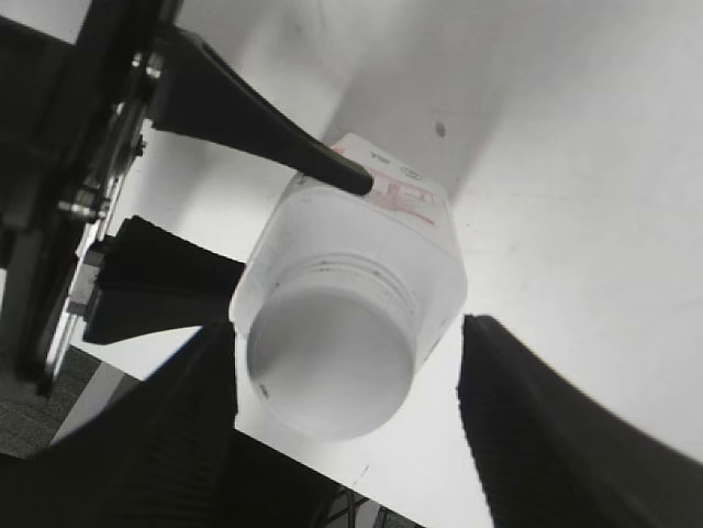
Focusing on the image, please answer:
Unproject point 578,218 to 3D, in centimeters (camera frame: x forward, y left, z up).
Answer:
(22.8, -9.5, 1.1)

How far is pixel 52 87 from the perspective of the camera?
12.9cm

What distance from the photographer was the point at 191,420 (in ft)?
0.301

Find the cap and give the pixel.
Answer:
[347,386]

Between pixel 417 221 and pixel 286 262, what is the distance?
0.129ft

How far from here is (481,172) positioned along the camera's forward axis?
0.228 m

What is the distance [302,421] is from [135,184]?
0.170 meters

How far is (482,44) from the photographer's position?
21.2 cm

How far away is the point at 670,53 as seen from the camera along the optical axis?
203 mm

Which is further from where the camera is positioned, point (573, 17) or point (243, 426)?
point (243, 426)

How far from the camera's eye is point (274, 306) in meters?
0.122

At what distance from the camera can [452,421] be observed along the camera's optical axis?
0.887 feet

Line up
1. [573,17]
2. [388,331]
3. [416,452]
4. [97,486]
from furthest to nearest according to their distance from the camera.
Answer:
[416,452]
[573,17]
[388,331]
[97,486]

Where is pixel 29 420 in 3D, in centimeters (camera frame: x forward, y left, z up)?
(122.7, 73.4, -39.9)

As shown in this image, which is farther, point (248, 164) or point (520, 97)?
point (248, 164)

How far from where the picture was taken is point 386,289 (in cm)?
12.6

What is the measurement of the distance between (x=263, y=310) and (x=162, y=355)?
0.594 ft

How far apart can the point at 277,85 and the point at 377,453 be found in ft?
0.624
